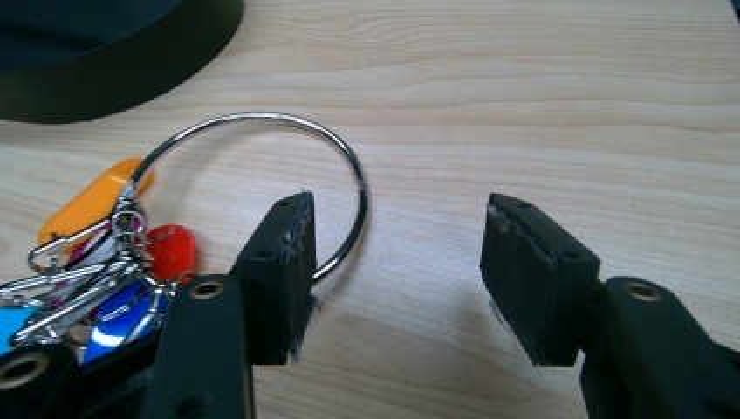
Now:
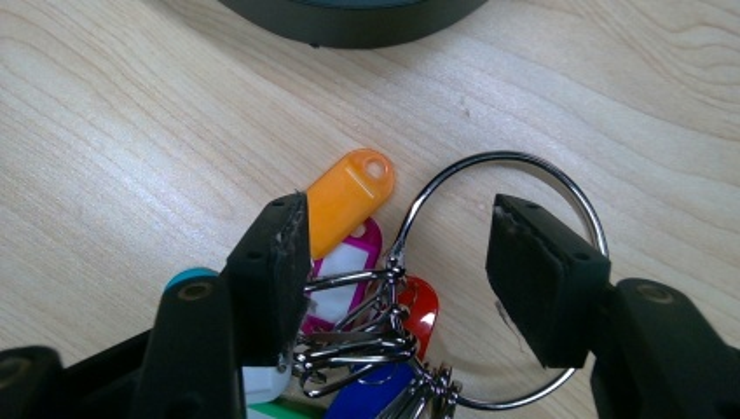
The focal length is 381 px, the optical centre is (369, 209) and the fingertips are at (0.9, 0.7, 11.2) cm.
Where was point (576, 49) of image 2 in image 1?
[283, 58]
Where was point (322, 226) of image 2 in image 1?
[77, 217]
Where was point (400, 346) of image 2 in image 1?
[127, 263]
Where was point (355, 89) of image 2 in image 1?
[121, 133]
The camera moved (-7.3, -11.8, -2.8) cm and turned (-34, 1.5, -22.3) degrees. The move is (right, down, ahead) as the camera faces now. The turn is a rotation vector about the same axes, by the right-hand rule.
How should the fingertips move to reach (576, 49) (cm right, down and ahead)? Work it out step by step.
Same point in image 1: (283, 58)
Lens distortion: small
Without the rotation = (283, 58) rotated by (34, -1.5, 22.3) degrees = (383, -395)
Disparity in y = -395 - 49 = -444 px
Pixels from centre = -395 - 209 = -604 px
Depth = (focal length × move down - pixels from centre × move ahead) / disparity = (381 × (-11.8) - (-604) × (-2.8)) / (-444) = (-4495.8 - 1691.2) / (-444) = -6187 / (-444) = 13.9 cm
Right of the camera ≈ 7.7 cm
Down from the camera ≈ -5.9 cm
Offset = (right, down, depth) - fingertips = (7.7, -5.9, 13.9) - (0.9, 0.7, 11.2) = (6.8, -6.6, 2.7) cm
Would the fingertips close on that exact spot? no
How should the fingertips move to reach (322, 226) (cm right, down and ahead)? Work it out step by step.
Same point in image 1: (77, 217)
Lens distortion: small
Without the rotation = (77, 217) rotated by (34, -1.5, 22.3) degrees = (43, -204)
Disparity in y = -204 - 226 = -430 px
Pixels from centre = -204 - 209 = -413 px
Depth = (focal length × move down - pixels from centre × move ahead) / disparity = (381 × (-11.8) - (-413) × (-2.8)) / (-430) = (-4495.8 - 1156.4) / (-430) = -5652.2 / (-430) = 13.1 cm
Right of the camera = (x - centre x) × depth / focal length = (322 - 369) × 13.1 / 381 = -1.6 cm
Down from the camera = (y - centre y) × depth / focal length = (226 - 209) × 13.1 / 381 = 0.6 cm
Offset = (right, down, depth) - fingertips = (-1.6, 0.6, 13.1) - (0.9, 0.7, 11.2) = (-2.5, -0.1, 1.9) cm
Would the fingertips close on that exact spot? no
